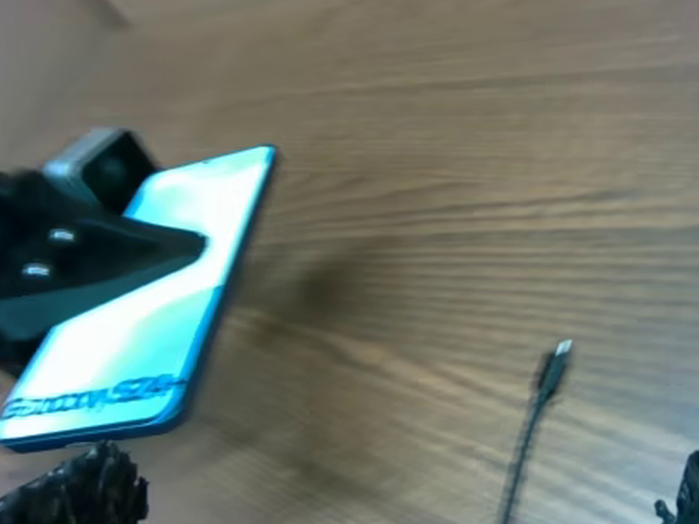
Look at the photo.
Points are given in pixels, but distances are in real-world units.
The Euclidean distance from point (433, 17) to point (568, 393) measures 350 millimetres.
distance from point (188, 149) to point (233, 275) is roughly 392 millimetres
In this image, the depth of point (188, 149) is roughly 570 millimetres.
From the viewpoint of this photo, point (233, 275) is 213 millimetres away.
Relative to the camera, point (123, 294) sits at a depth of 224 millimetres.
